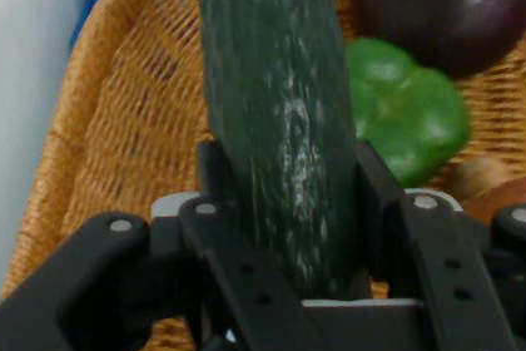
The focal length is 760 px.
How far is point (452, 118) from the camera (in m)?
0.281
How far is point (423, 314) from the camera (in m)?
0.114
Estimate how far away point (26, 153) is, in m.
0.536
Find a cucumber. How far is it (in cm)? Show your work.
Position in the image: (272, 40)
Endpoints: (204, 53), (342, 36)
Size in the image = sqrt((342 - 204)**2 + (53 - 36)**2) = 139 px
True size ~ 3.2 cm
Distance = focal length * true size / size in the image = 760 * 3.2 / 139 = 17.5 cm
